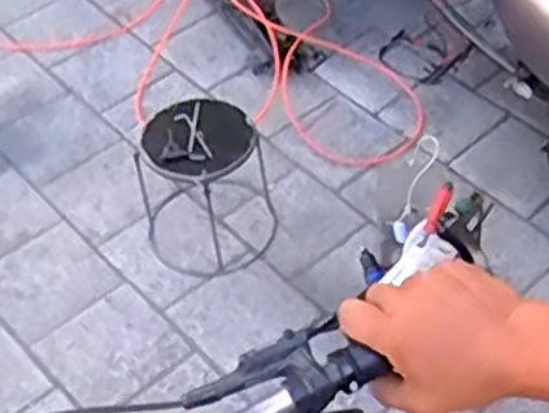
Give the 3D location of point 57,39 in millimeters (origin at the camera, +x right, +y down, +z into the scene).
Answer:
(-569, -439, 2427)

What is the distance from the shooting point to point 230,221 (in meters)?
1.997

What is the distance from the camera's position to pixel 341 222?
198.1 cm

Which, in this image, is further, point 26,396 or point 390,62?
point 390,62

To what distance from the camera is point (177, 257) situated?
1.955 metres

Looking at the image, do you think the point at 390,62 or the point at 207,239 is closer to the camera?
the point at 207,239

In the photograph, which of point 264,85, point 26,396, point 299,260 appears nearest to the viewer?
point 26,396

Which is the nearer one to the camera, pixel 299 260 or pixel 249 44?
pixel 299 260

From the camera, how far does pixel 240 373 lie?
0.644 meters

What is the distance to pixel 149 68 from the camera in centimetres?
231.9

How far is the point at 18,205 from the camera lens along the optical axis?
208.5 centimetres

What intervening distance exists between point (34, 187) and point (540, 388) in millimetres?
1736

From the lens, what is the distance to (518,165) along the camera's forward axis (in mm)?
1938

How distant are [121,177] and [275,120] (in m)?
0.386

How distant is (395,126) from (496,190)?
31.9cm

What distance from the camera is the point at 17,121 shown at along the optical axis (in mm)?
2265

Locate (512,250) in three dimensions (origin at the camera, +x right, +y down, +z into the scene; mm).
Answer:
(507, 92, 1839)

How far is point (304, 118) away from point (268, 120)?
0.296ft

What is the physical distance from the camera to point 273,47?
220.1 cm

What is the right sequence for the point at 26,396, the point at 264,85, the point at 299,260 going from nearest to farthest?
the point at 26,396 < the point at 299,260 < the point at 264,85

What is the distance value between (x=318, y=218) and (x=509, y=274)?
1.449 ft

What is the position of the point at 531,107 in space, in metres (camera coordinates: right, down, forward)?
(0.610, -0.238, 2.054)

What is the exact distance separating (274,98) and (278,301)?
563 mm
